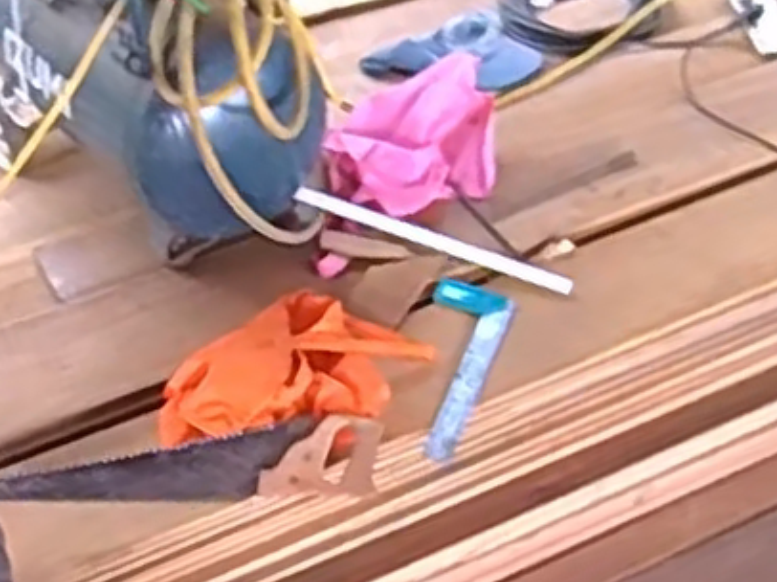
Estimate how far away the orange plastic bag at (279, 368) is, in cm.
150.3
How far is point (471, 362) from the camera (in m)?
1.548
